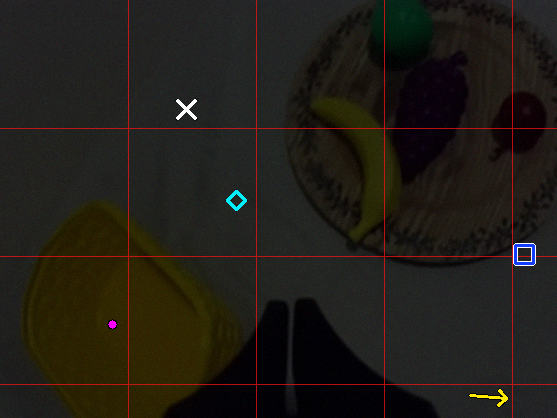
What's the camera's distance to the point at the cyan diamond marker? From the lens, the point at the cyan diamond marker is about 48.3 centimetres away.
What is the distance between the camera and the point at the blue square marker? From the viewpoint of this photo, the point at the blue square marker is 35.2 centimetres away.
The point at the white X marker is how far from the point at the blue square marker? The Euclidean distance from the point at the blue square marker to the point at the white X marker measures 43.8 centimetres.
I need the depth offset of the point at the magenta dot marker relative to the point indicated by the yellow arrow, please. The distance from the camera to the point at the magenta dot marker minus the distance to the point indicated by the yellow arrow comes out to 15.6 centimetres.
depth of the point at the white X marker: The estimated depth of the point at the white X marker from the camera is 54.9 centimetres.
